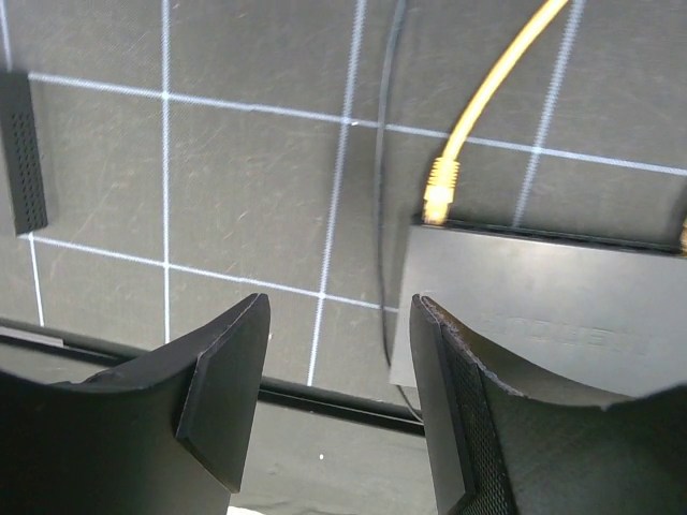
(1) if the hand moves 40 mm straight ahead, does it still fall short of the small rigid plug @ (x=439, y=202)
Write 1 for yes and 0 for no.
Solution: 1
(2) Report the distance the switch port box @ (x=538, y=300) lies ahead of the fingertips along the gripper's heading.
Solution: ~43 mm
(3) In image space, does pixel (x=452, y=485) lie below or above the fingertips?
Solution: below
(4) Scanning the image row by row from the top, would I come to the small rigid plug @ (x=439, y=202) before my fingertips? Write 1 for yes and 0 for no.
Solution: 1
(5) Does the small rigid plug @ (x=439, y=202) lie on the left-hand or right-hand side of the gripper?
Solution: right
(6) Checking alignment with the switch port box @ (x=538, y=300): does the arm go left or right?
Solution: right
